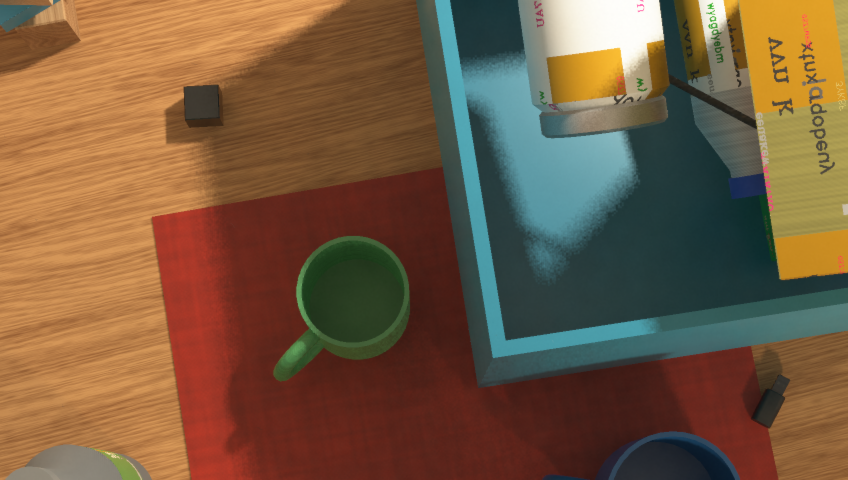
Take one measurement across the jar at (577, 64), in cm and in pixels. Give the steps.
Physical size ≈ 7.7 cm
Edges: (528, 71), (665, 53)
Size in the image = √((665 - 528)² + (71 - 53)²) = 138 px
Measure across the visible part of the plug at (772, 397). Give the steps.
Physical size ≈ 3.5 cm
Edges: (760, 424), (783, 377)
Size in the image = √((783 - 760)² + (424 - 377)²) = 52 px
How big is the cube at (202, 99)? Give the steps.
Physical size ≈ 2.7 cm
Edges: (202, 85), (204, 126)
Size in the image = √((204 - 202)² + (126 - 85)²) = 41 px
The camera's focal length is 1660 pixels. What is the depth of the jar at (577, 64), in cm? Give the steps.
Depth = focal length · physical size / size in the image = 1660 · 7.7 / 138 = 92.6 cm
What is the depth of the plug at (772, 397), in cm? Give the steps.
Depth = focal length · physical size / size in the image = 1660 · 3.5 / 52 = 111.7 cm
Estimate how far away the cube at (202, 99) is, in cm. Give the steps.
Depth = focal length · physical size / size in the image = 1660 · 2.7 / 41 = 109.3 cm
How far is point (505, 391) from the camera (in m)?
1.101
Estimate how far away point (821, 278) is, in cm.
111.1
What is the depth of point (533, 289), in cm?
110.9
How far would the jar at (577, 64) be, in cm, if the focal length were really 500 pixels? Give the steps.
Depth = focal length · physical size / size in the image = 500 · 7.7 / 138 = 27.9 cm
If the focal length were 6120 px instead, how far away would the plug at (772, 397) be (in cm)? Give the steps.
Depth = focal length · physical size / size in the image = 6120 · 3.5 / 52 = 411.9 cm
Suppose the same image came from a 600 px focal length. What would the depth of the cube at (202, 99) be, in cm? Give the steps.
Depth = focal length · physical size / size in the image = 600 · 2.7 / 41 = 39.5 cm
